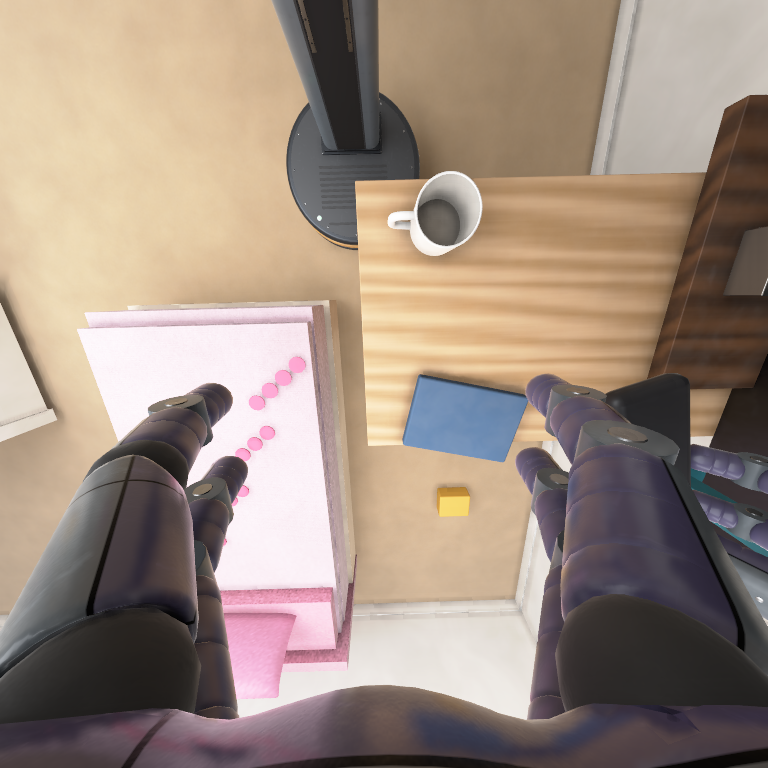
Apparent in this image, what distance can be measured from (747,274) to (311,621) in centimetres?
208.8

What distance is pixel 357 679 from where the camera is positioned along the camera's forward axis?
1.945 m

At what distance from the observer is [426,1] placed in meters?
1.219

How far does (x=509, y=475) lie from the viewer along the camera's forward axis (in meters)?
2.009

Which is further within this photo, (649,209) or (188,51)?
(188,51)

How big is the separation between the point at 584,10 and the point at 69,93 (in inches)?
96.37

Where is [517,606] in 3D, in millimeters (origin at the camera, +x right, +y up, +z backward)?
(1162, -1937, -2357)

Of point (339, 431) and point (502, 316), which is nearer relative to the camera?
point (502, 316)

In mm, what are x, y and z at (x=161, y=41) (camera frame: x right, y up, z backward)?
(-1027, 1581, -1250)

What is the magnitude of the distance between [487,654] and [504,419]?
2.566 meters

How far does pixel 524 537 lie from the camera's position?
219.6 cm

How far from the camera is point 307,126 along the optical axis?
1.145 m

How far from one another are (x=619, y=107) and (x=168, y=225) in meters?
2.332

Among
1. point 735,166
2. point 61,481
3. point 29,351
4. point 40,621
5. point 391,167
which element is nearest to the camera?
point 40,621

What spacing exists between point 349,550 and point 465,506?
869mm

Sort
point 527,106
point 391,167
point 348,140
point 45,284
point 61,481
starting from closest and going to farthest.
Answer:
point 348,140 → point 391,167 → point 527,106 → point 45,284 → point 61,481

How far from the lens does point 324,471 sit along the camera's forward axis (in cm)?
131.6

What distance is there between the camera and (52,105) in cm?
131.6

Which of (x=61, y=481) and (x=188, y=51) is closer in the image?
(x=188, y=51)

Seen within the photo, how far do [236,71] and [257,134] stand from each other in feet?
0.821

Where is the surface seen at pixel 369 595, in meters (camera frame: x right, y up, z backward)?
(-0.127, -1.858, -2.379)

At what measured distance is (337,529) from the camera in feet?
5.136

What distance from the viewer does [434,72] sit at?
1.295 metres
